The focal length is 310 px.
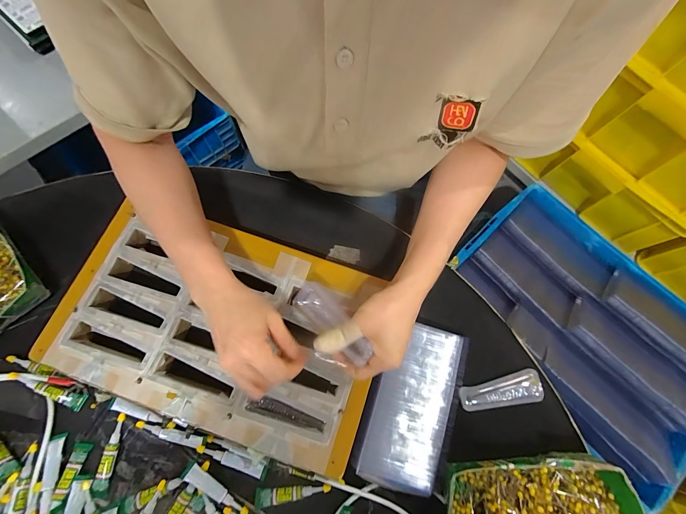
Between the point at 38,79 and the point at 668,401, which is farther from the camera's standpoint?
the point at 38,79

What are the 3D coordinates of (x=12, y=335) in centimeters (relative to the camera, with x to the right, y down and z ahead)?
(-43.4, 10.3, 40.2)

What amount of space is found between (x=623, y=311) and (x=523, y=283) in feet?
0.58

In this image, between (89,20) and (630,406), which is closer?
(89,20)

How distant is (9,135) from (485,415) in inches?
34.63

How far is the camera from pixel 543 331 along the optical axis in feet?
1.82

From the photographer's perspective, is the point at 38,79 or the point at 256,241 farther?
the point at 38,79

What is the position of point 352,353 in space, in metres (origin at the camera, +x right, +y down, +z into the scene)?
(0.009, 0.100, 0.316)

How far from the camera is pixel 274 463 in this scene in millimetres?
348

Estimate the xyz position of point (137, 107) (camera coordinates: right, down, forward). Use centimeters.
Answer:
(-18.6, -13.5, 27.6)

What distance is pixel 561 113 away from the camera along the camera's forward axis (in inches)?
10.12

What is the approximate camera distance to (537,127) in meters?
0.28

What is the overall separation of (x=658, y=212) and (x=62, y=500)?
0.96 meters

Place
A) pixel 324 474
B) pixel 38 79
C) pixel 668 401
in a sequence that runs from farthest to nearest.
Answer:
pixel 38 79 > pixel 668 401 > pixel 324 474

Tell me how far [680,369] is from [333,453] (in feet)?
2.20

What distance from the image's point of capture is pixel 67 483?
1.117 feet

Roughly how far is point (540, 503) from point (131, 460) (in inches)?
18.30

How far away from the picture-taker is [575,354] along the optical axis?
56.4cm

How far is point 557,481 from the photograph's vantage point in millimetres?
347

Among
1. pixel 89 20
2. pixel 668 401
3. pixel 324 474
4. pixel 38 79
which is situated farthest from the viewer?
pixel 38 79

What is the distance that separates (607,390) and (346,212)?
56.3cm

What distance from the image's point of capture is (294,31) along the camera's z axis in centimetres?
19.0

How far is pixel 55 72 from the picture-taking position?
1.942ft
